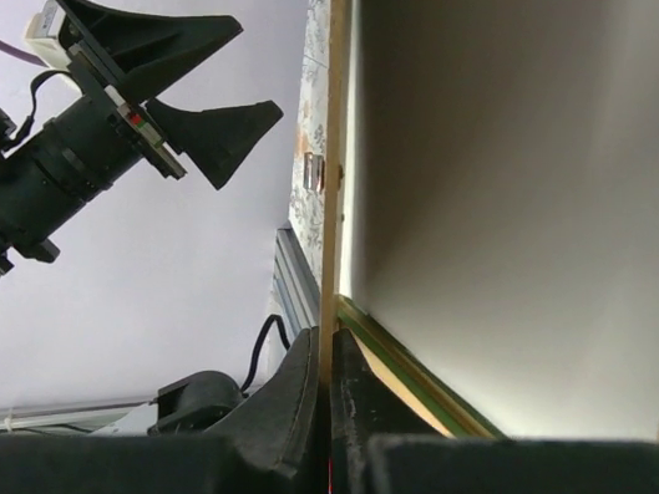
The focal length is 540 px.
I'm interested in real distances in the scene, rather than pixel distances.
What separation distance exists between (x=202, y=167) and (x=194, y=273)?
1.125 feet

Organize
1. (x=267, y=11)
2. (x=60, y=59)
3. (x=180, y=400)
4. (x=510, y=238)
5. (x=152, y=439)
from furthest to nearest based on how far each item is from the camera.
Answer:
(x=267, y=11) > (x=180, y=400) > (x=60, y=59) > (x=510, y=238) > (x=152, y=439)

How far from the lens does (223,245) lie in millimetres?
726

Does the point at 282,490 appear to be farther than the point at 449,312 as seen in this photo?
No

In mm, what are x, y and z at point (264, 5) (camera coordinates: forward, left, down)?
(595, 71, -262)

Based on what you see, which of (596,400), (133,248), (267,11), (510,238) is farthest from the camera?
(133,248)

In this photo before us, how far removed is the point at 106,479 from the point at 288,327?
657 mm

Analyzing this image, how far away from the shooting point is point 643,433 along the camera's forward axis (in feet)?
0.536

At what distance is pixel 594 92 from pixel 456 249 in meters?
0.109

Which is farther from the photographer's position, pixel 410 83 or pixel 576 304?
pixel 410 83

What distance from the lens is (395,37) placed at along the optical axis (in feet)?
1.120

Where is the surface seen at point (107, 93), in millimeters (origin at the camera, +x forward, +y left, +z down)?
(341, 139, -96)

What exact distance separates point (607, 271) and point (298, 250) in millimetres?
470

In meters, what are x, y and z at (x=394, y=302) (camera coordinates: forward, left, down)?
(0.349, -0.042, 0.037)

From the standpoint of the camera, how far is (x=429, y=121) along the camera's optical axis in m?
0.300

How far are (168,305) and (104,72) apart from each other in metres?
0.476

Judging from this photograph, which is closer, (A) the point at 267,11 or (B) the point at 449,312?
(B) the point at 449,312

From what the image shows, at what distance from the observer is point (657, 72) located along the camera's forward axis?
6.15 inches

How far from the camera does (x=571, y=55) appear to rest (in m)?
0.191

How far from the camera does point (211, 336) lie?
787mm

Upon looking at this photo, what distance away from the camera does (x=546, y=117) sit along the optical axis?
205 millimetres

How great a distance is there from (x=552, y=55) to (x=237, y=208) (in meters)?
0.546

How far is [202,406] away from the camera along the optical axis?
435 millimetres
